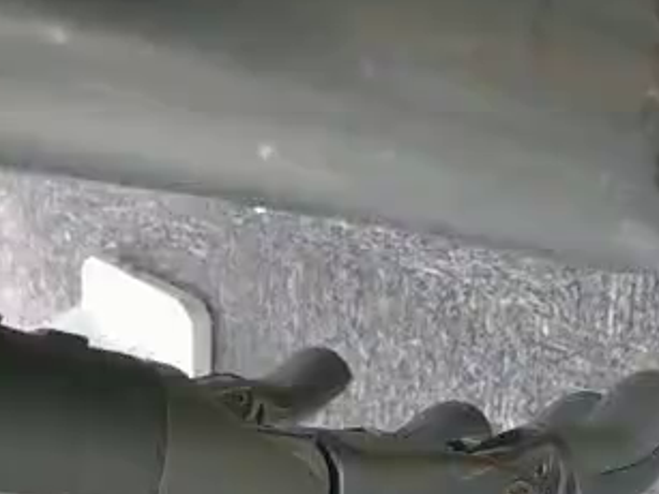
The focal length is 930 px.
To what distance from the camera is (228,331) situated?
3.528ft

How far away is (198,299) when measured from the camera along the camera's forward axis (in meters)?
1.11

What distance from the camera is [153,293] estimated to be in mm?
1138

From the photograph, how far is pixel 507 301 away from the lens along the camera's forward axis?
2.496ft

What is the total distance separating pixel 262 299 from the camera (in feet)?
3.34

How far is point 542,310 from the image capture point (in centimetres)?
73.6

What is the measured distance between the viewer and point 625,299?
67.4cm
